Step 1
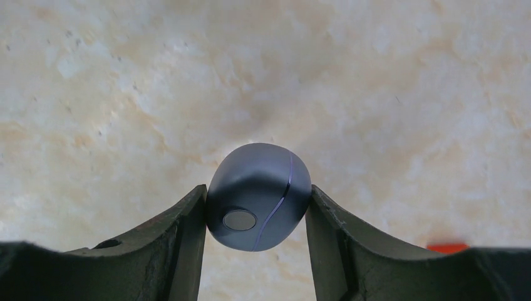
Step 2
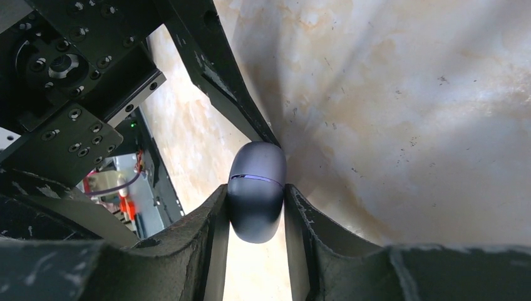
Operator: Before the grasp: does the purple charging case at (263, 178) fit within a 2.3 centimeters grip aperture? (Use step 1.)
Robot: nope
